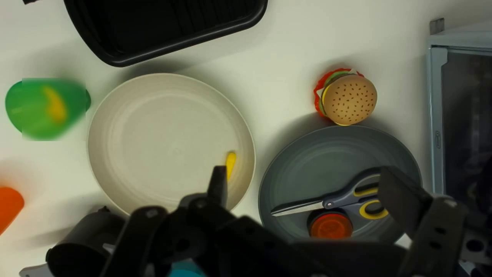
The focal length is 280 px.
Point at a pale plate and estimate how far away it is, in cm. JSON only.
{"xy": [169, 134], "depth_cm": 43.7}
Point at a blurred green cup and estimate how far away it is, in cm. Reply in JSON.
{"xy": [33, 109], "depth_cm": 38.0}
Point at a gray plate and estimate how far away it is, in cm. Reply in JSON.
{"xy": [315, 169], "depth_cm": 45.0}
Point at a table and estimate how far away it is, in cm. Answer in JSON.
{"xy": [291, 65], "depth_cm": 40.4}
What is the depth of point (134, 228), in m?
0.10
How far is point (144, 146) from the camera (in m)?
0.44
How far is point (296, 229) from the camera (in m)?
0.49
